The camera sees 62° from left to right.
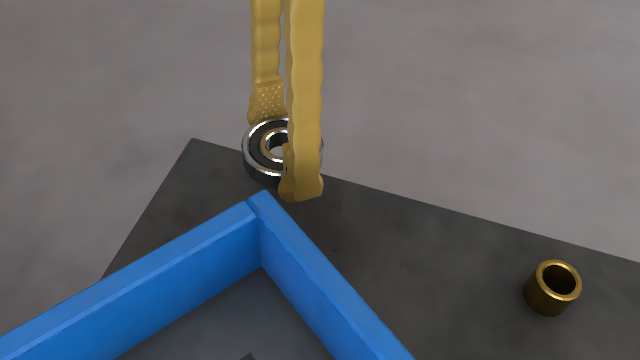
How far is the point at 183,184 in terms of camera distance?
37.8cm

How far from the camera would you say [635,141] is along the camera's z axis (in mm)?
1244

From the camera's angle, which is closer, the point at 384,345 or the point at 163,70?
the point at 384,345

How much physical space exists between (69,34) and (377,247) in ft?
4.252

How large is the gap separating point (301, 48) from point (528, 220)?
3.162 feet

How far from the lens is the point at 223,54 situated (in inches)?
53.34

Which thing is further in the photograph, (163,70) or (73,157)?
(163,70)

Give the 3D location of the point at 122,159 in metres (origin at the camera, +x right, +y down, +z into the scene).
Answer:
(-0.419, -0.044, 1.124)

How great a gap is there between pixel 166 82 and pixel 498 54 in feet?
2.842

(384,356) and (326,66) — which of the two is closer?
(384,356)

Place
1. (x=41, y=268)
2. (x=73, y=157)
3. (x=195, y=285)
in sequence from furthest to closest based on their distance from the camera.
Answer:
(x=73, y=157) > (x=41, y=268) > (x=195, y=285)

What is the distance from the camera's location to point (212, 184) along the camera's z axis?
0.379 m

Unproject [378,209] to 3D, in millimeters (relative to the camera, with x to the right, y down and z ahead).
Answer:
(41, 21, 374)

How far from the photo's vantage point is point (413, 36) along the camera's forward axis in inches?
56.94

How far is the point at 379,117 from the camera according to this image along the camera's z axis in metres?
1.245

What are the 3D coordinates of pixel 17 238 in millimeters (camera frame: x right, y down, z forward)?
(-567, 110, 993)

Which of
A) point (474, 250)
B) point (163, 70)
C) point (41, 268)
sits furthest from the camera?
point (163, 70)

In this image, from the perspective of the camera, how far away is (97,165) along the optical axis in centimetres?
111.0

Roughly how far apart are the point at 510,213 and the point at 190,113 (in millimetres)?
737

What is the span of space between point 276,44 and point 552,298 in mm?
220

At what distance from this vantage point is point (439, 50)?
4.642 ft

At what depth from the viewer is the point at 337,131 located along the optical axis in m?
1.210

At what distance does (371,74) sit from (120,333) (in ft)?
3.848
